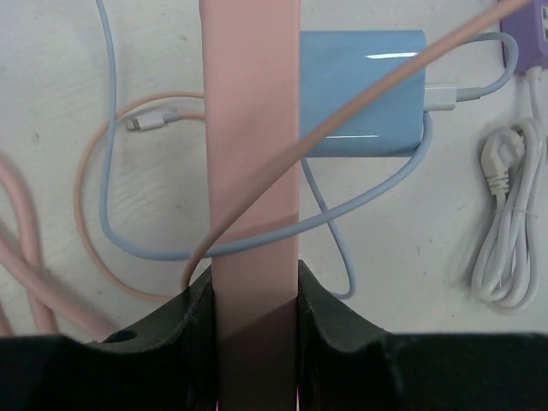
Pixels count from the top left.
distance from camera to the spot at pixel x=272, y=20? The distance from the camera to the spot at pixel x=272, y=20 is 87 millimetres.
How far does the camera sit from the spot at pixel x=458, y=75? The distance between the lens and the spot at pixel x=458, y=75 is 303 millimetres.
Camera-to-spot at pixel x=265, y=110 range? The depth of the spot at pixel x=265, y=110 is 91 millimetres.
